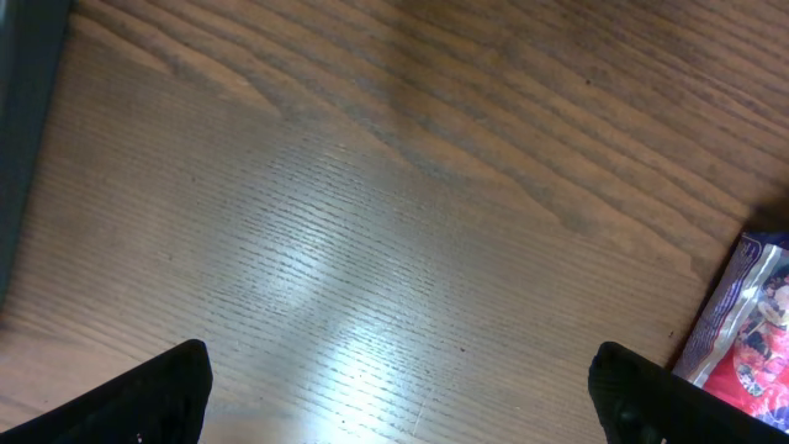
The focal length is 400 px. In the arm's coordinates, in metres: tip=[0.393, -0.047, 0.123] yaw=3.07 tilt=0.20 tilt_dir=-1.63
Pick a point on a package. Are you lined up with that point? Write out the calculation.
Package: at (732, 363)
Where the gripper would land: (396, 222)
Offset right in the image: about 0.183 m
Offset up in the image: about -0.070 m
Image right, in the arm's axes = (cos(yaw), sin(yaw)) = (cos(3.07), sin(3.07)) = (-0.997, 0.072)
Image up, in the arm's axes = (-sin(yaw), cos(yaw)) = (-0.072, -0.997)
Move = offset right * image right + offset up * image up = 0.183 * (-0.997, 0.072) + (-0.070) * (-0.072, -0.997) = (-0.177, 0.083) m
Goal = tip + move = (0.393, -0.047) + (-0.177, 0.083) = (0.216, 0.036) m
Distance to move = sqrt((-0.177)^2 + 0.083^2) = 0.195 m
Lined up (within 0.02 m)? 0.195 >= 0.02, so no
